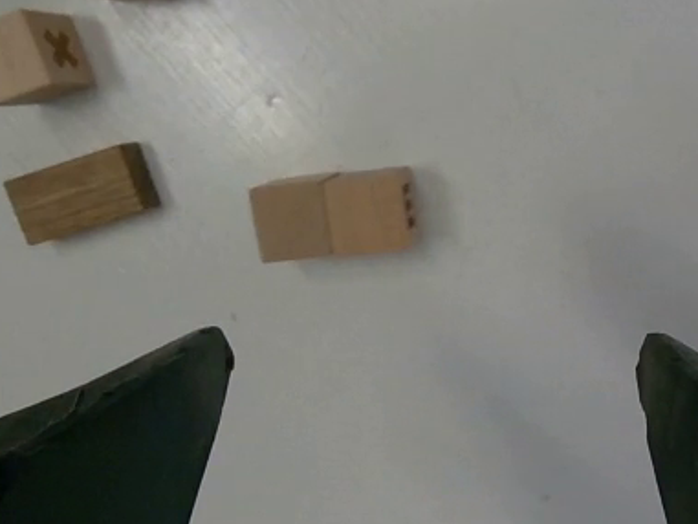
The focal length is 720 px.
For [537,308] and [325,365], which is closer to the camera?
[537,308]

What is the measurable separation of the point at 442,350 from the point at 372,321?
3.3 centimetres

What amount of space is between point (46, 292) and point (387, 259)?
6.48 inches

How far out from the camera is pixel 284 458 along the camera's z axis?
13.78 inches

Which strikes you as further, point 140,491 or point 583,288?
point 583,288

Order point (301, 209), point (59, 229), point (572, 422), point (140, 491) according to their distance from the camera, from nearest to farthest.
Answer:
point (140, 491) → point (301, 209) → point (572, 422) → point (59, 229)

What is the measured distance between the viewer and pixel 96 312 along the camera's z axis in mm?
356

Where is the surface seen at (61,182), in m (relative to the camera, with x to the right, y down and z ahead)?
(-0.121, -0.034, 0.327)

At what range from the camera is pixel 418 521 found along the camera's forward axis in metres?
0.340

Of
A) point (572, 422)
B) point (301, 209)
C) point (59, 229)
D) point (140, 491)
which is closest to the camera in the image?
point (140, 491)

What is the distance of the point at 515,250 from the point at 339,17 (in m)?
0.119

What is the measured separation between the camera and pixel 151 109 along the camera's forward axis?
32.3 cm

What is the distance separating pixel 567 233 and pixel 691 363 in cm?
18.1

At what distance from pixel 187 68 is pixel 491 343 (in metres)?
0.174

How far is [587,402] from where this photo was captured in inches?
11.98

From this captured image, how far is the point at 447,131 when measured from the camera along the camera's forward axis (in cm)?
29.2

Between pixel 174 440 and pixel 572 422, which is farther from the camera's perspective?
pixel 572 422

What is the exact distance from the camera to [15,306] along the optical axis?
0.366 metres

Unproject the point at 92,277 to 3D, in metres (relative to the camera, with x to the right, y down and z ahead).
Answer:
(-0.116, 0.007, 0.351)

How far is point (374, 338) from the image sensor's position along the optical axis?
32.3 centimetres

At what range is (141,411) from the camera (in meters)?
0.117

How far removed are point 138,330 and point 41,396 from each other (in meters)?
0.066

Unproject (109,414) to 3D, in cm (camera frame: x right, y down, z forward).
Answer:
(-3.3, 2.1, 10.7)
